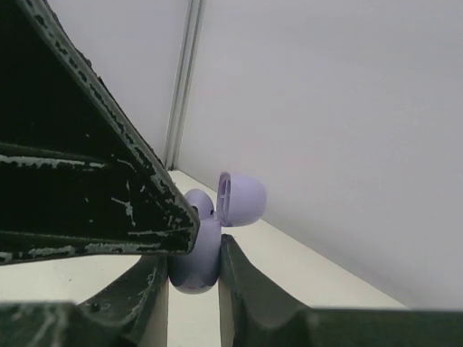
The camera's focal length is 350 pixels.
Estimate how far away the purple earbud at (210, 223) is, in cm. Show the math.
True size ≈ 4.6 cm
Endpoints: (171, 281), (243, 175)
Apparent size = √((243 − 171)² + (281 − 175)²) = 128 px
Depth = focal length × true size / apparent size = 350 × 4.6 / 128 = 12.6 cm
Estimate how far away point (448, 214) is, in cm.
52.8
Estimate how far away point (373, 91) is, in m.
0.581
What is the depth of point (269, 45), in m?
0.713
